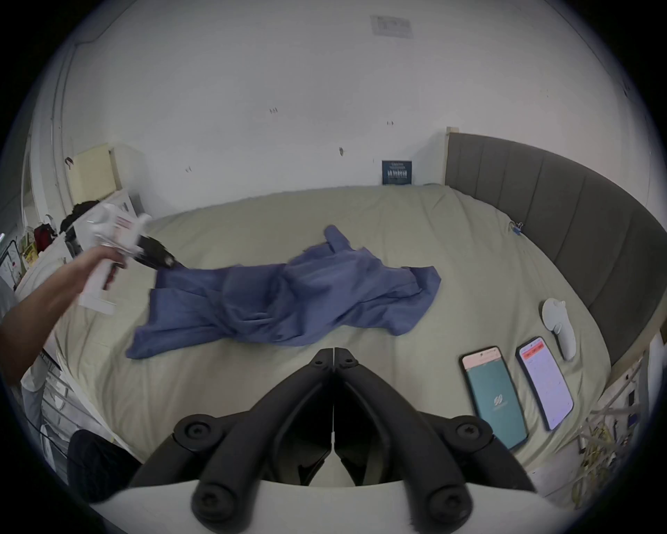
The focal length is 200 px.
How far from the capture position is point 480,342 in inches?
9.45

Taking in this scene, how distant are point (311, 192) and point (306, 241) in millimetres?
514

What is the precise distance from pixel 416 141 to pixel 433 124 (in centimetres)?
14.9

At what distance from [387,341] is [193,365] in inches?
12.42

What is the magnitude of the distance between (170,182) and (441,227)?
1.602 m

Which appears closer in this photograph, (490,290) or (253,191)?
(490,290)

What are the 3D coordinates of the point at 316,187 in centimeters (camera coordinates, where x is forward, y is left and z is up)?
(106.0, 9.7, 45.5)

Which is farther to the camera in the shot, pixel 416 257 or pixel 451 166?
pixel 451 166

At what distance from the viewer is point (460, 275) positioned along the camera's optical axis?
1.164 ft

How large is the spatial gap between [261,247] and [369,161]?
31.40 inches

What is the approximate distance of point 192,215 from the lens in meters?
0.900

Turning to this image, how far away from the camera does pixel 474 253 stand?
400mm

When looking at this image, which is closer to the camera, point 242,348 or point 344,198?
point 242,348

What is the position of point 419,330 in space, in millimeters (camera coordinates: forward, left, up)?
(279, -133, -97)

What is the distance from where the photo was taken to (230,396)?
213 millimetres

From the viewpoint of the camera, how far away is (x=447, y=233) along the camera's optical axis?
18.81 inches

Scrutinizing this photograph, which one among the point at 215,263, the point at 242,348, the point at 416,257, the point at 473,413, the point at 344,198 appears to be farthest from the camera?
the point at 344,198

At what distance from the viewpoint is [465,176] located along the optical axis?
699 mm

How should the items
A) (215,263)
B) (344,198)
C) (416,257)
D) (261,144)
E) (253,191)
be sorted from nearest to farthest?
(416,257) < (215,263) < (344,198) < (261,144) < (253,191)

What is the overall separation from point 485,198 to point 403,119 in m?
0.610

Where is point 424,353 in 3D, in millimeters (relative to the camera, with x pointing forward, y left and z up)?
(247, -131, -124)

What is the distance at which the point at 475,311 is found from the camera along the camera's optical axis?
285 mm

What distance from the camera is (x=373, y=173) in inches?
39.78
